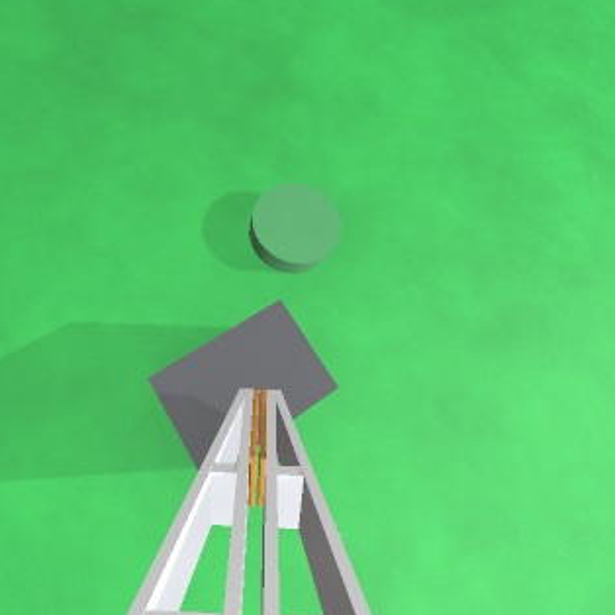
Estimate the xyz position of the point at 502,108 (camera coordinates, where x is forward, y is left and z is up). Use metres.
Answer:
(0.238, -0.110, 0.117)

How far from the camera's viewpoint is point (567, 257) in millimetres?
217

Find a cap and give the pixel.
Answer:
[294, 228]

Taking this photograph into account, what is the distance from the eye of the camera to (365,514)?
0.159 metres

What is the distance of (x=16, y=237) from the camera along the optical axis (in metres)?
0.150

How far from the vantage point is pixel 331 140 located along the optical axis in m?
0.203

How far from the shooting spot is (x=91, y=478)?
5.41 inches

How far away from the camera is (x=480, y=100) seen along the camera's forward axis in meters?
0.236

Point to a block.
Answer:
(236,365)

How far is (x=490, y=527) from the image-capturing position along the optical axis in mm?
170

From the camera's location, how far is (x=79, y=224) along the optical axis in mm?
158
